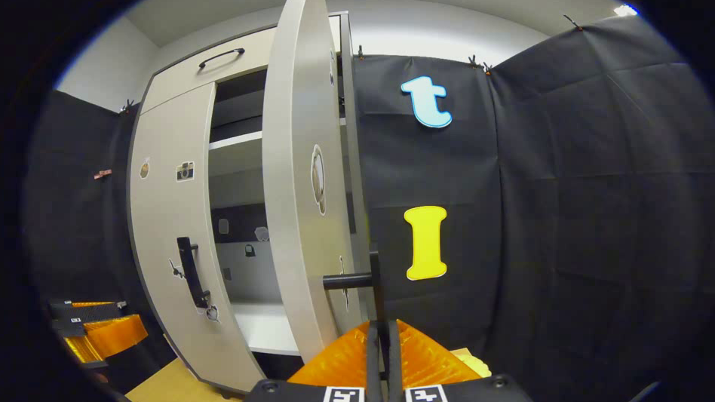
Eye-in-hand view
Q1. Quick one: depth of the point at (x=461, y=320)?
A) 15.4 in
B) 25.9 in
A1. A

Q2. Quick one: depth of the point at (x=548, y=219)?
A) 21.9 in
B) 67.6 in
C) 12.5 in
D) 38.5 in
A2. C

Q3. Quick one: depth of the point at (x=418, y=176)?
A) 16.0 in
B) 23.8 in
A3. A

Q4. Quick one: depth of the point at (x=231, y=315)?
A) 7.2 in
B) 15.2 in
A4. A

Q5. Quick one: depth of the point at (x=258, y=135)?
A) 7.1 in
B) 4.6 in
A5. A

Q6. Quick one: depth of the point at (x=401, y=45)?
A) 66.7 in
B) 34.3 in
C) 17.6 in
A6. C

